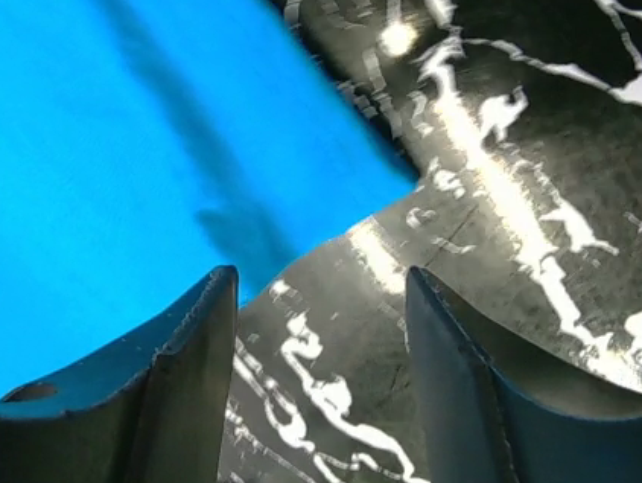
### Out of the point at (8, 145) and the point at (639, 70), which one is the farther away?
[A] the point at (8, 145) [B] the point at (639, 70)
[A]

### Tell me how far into the scene the point at (192, 121) sits, measured from the camera.
[A] 106 mm [B] 202 mm [C] 385 mm [D] 734 mm
[B]

### Say the depth of the point at (128, 357).
[A] 160 mm [B] 92 mm [C] 53 mm
[B]

### camera distance: the point at (236, 12) less than the point at (190, 218)?
[A] Yes [B] No
[A]

### depth from camera for the point at (320, 271)
[A] 222 mm [B] 128 mm
[A]

### Work out how far the point at (639, 70) is from the point at (8, 145).
[A] 152 mm [B] 243 mm [C] 386 mm [D] 96 mm
[B]

### How far would I have to move to get from the point at (236, 12) to the point at (192, 121) in a straight line?
[A] 186 mm [B] 92 mm [C] 377 mm [D] 45 mm
[D]

### Find the distance between the point at (320, 271) and the point at (128, 357).
[A] 71 mm [B] 37 mm [C] 20 mm [D] 133 mm
[D]

